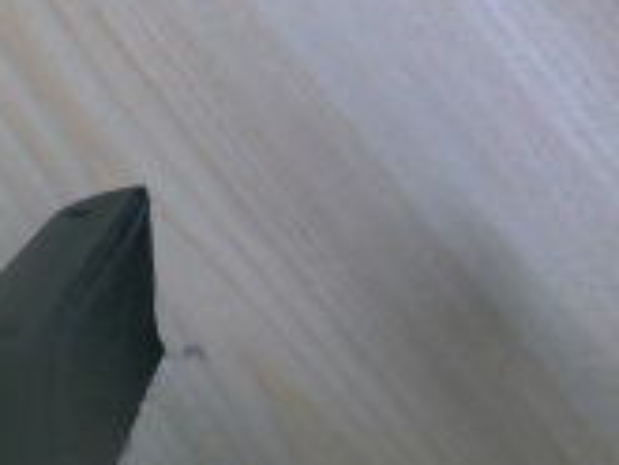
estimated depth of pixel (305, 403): 141 mm
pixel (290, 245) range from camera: 141 mm
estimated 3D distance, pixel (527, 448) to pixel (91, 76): 99 mm
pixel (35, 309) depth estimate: 75 mm
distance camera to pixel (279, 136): 141 mm
